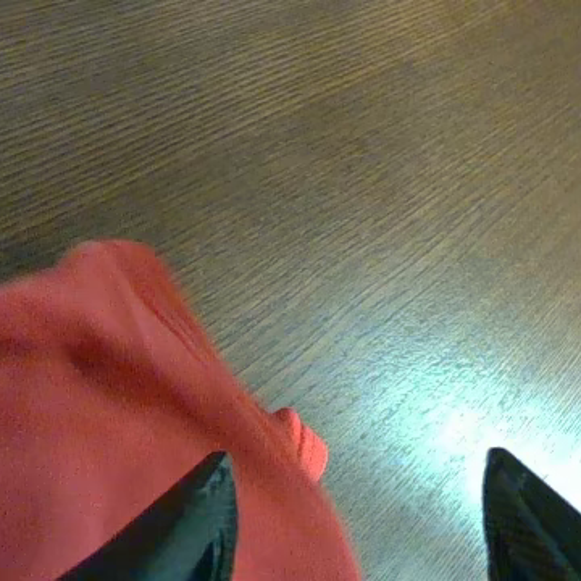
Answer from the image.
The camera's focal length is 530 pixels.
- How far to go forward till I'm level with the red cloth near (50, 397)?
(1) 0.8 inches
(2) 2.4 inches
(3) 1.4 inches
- (2) 2.4 inches
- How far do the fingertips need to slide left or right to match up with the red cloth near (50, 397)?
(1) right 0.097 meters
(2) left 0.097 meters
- (2) left 0.097 meters
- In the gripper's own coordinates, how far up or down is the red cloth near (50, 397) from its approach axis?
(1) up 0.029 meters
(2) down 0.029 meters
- (2) down 0.029 meters
